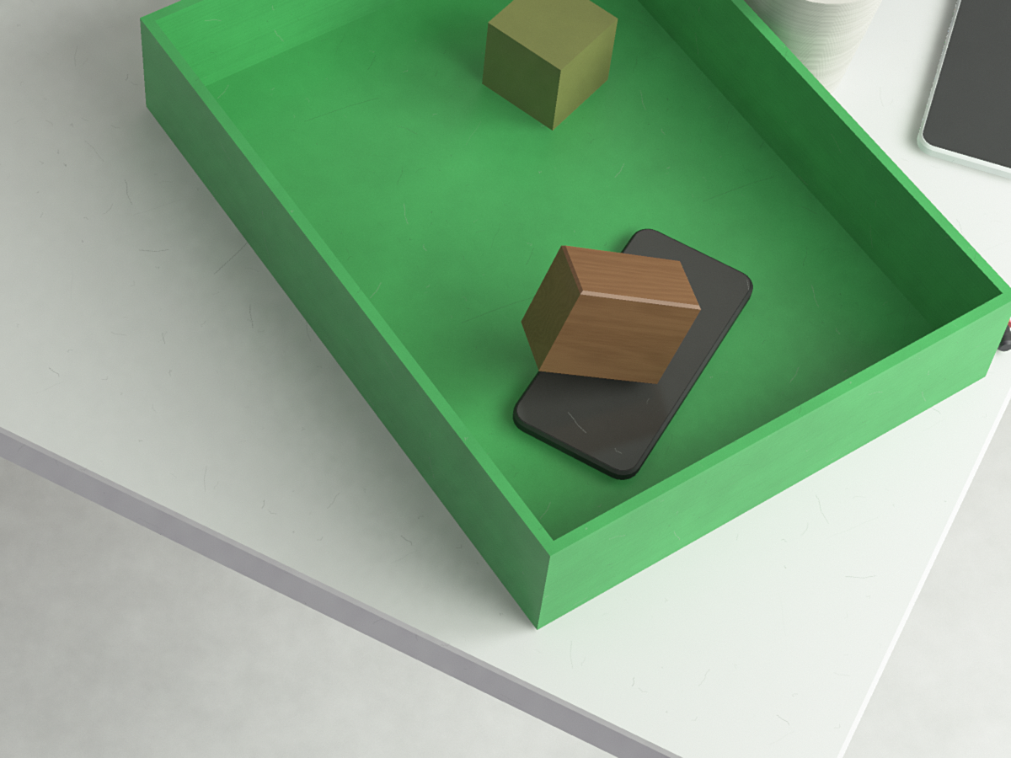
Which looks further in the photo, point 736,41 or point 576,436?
point 736,41

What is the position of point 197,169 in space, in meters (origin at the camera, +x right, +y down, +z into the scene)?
(-0.174, -0.118, 1.388)

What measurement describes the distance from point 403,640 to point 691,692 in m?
0.149

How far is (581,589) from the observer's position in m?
1.240

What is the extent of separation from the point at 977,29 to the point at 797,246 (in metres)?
0.206

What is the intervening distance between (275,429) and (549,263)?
18.6 cm

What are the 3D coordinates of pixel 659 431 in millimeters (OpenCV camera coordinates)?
(82, 28, 1305)

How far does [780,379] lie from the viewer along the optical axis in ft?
4.395

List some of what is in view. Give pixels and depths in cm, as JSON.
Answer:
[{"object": "block", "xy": [609, 315], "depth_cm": 126.6}]

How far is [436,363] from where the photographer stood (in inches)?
52.31

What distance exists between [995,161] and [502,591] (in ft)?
1.344

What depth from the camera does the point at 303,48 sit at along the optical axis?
4.748 feet

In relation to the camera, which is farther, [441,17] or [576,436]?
[441,17]

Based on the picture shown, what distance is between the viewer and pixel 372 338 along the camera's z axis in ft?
4.140

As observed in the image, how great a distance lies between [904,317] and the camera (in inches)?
53.92

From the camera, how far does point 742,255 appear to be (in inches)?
54.54

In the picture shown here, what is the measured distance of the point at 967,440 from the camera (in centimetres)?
133.0
